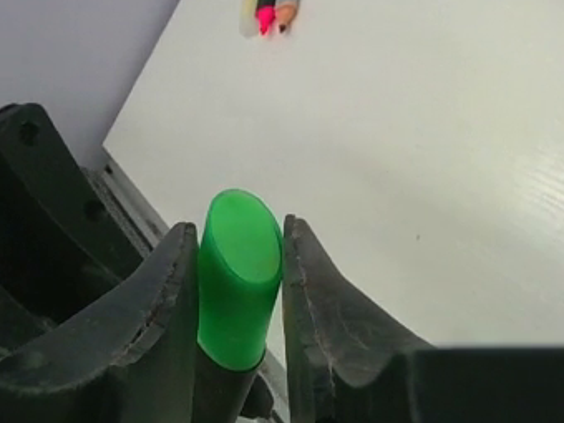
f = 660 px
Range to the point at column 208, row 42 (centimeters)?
67.2
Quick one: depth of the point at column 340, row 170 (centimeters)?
48.3
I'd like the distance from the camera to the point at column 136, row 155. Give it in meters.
0.714
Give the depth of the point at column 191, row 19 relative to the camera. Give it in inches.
28.1
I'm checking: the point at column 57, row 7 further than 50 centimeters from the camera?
yes
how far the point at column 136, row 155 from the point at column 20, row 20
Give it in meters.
0.206
